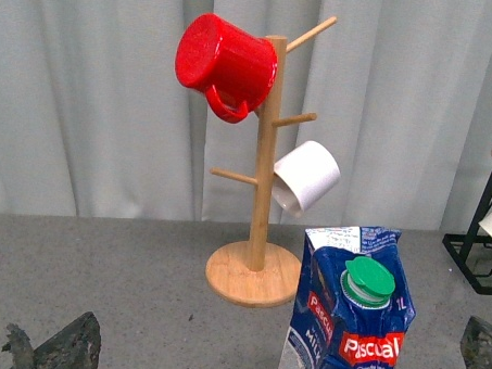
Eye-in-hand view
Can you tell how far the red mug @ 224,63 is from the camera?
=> approx. 371 millimetres
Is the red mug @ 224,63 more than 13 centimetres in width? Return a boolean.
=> false
